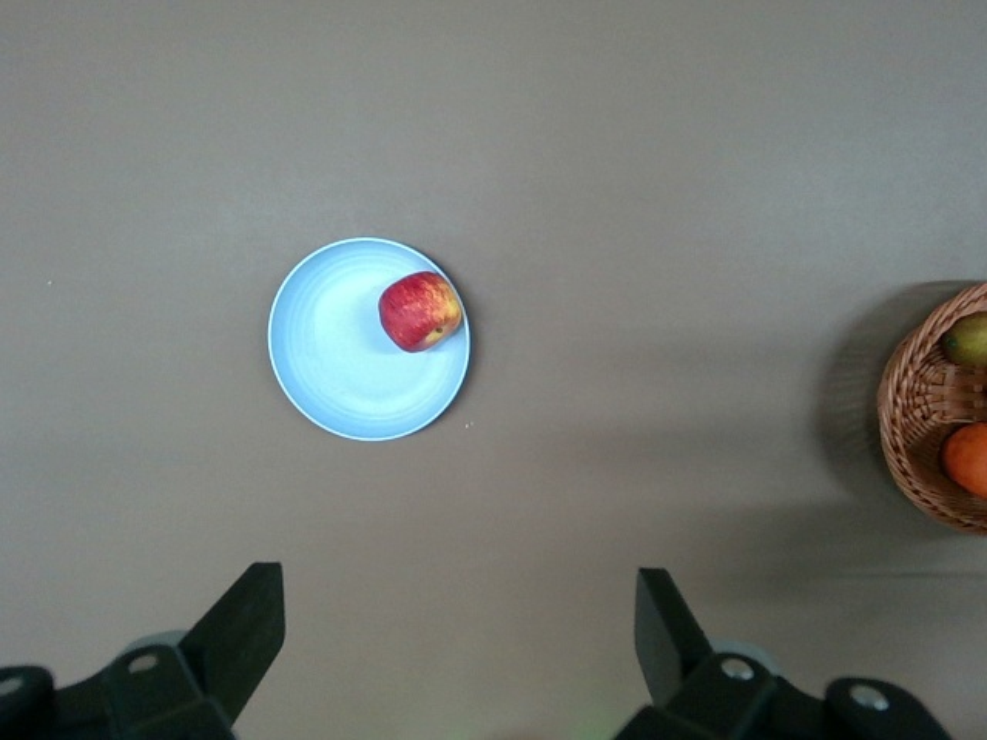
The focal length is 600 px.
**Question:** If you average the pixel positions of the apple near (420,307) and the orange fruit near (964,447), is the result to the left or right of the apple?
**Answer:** right

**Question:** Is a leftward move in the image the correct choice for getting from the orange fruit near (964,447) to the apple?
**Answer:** yes

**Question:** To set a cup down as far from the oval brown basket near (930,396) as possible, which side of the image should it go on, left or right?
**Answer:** left

